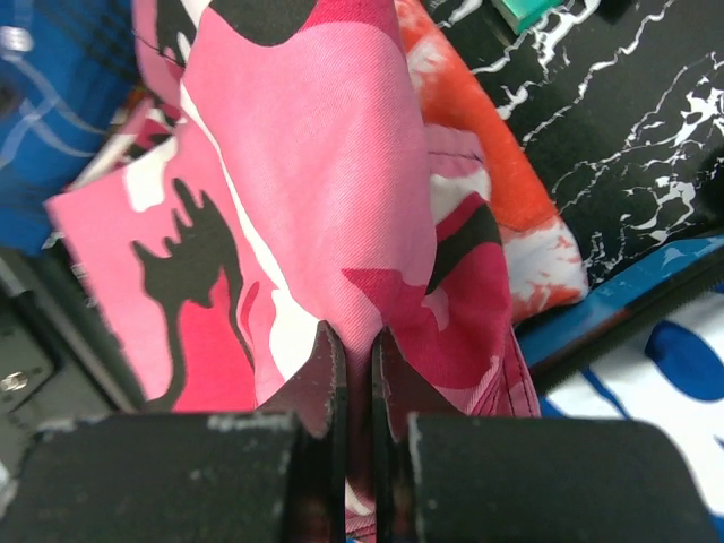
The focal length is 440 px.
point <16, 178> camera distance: 27.6 cm
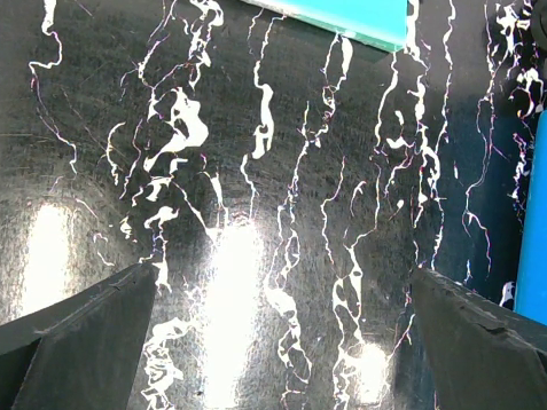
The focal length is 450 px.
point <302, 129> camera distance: 32.7 cm
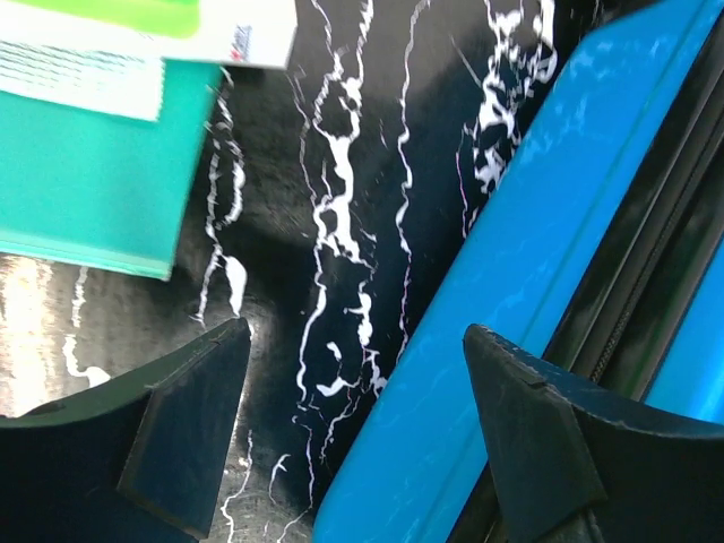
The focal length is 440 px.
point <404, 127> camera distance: 23.1 cm
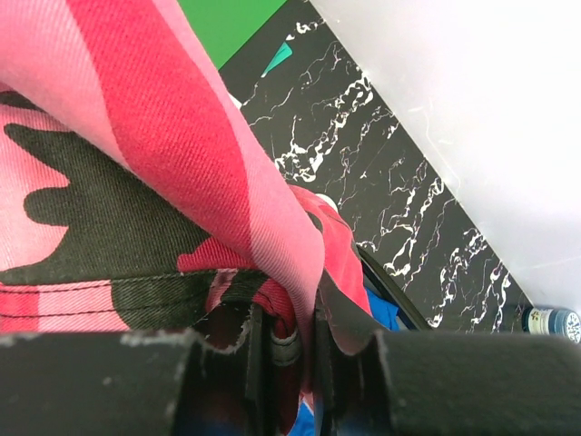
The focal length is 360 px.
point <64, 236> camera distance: 8.8 cm
